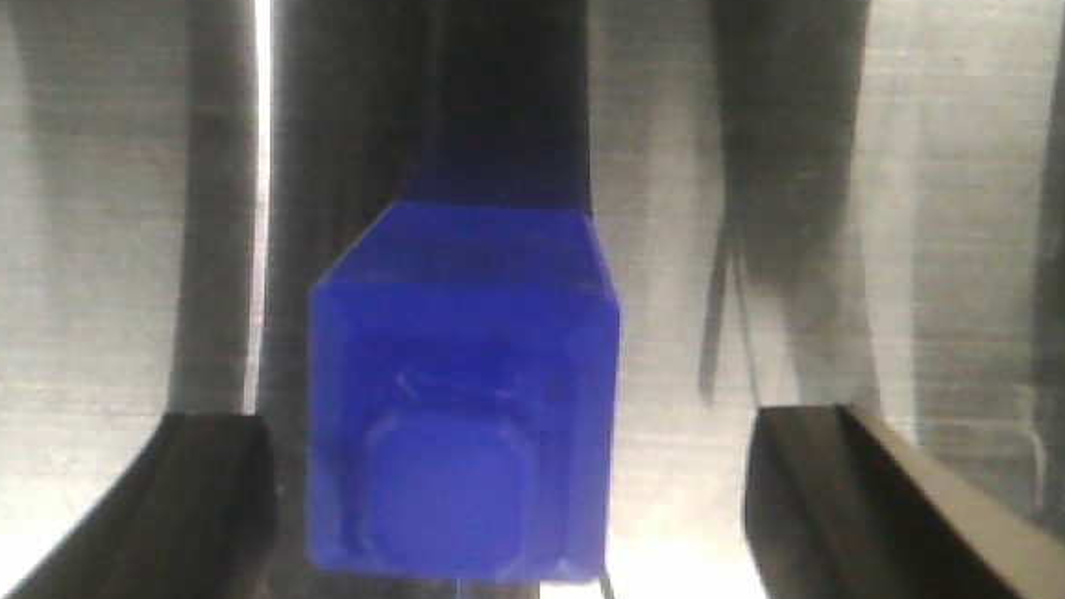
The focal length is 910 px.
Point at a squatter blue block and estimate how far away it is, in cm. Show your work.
Location: (463, 337)
Endpoints: (311, 385), (612, 397)
Apparent size = sqrt((612 - 311)**2 + (397 - 385)**2) = 301 px
Actual size ~ 4.3 cm
Depth = focal length * actual size / apparent size = 910 * 4.3 / 301 = 13.0 cm
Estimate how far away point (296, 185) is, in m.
0.203
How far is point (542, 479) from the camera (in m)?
0.125
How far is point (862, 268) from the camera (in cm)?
20.1
